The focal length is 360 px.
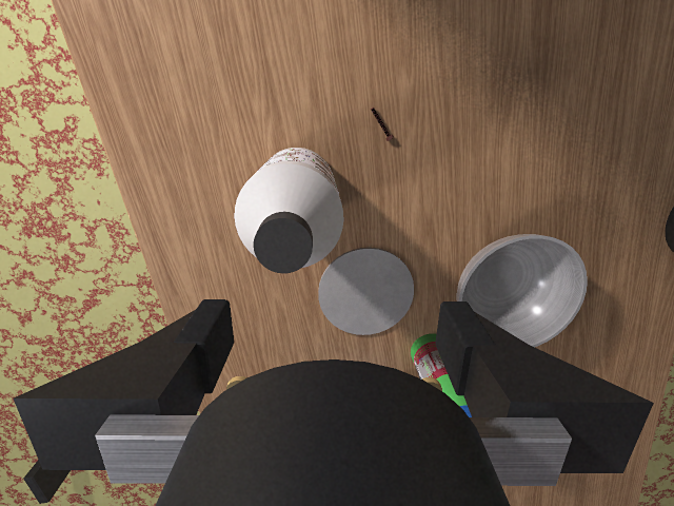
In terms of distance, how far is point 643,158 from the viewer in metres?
0.354

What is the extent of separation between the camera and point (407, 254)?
0.375 m

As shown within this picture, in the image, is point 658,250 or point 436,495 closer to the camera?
point 436,495

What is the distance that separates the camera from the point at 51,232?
1124 millimetres

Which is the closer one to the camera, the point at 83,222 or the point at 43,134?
the point at 43,134

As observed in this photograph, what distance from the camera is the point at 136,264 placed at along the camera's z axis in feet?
3.859

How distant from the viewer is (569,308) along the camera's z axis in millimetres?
360

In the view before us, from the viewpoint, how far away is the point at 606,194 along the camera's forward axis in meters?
0.365

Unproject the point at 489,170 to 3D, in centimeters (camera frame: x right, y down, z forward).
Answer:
(14.6, -8.0, 34.9)

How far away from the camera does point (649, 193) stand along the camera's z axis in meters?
0.367

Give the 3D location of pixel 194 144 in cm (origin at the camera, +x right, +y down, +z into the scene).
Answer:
(-12.8, -9.7, 32.6)

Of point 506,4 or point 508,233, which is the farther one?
point 508,233

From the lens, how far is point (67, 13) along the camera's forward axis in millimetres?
285

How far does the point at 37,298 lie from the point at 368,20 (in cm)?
140.0

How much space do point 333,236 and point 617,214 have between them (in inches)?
12.82

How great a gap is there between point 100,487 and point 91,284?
95.1 centimetres

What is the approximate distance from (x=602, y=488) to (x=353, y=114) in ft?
2.052
